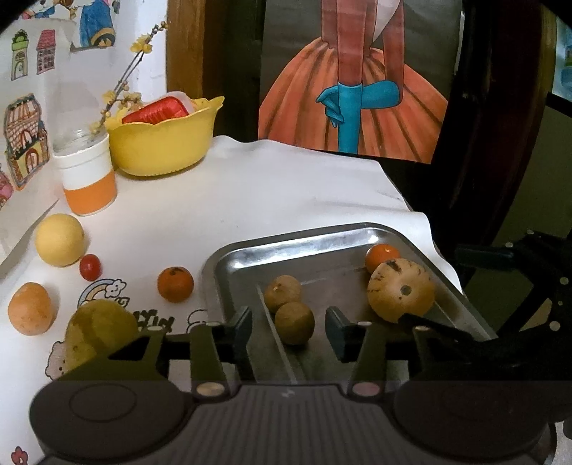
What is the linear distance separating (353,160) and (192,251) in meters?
0.368

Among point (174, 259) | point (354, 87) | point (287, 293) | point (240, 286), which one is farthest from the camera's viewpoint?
point (354, 87)

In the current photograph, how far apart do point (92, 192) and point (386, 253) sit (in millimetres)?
351

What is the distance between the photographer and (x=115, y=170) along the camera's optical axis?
378 mm

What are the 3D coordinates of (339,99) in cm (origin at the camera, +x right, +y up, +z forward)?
(14.7, 42.7, 66.6)

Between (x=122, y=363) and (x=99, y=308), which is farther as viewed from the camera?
(x=99, y=308)

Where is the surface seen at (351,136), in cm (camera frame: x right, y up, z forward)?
(19.2, 34.1, 74.2)

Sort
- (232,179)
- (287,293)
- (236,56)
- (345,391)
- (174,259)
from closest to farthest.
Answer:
(345,391), (287,293), (174,259), (232,179), (236,56)

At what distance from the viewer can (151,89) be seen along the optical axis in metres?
0.425

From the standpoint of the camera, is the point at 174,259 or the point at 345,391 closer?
the point at 345,391

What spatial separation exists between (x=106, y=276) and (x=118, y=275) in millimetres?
14

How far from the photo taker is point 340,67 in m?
0.603

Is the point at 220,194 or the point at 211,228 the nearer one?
the point at 211,228

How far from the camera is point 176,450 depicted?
1.42 inches

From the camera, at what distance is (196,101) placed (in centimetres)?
40.7

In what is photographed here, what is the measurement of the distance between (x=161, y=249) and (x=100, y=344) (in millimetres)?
149

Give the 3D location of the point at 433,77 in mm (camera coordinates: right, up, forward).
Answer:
(451, 533, 609)

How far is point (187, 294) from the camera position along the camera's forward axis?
0.198 metres

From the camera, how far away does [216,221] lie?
29.2 centimetres

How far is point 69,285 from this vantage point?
0.191 metres

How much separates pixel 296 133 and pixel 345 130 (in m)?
0.146

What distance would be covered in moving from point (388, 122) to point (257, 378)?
2.629 feet

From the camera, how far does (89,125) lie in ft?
0.851
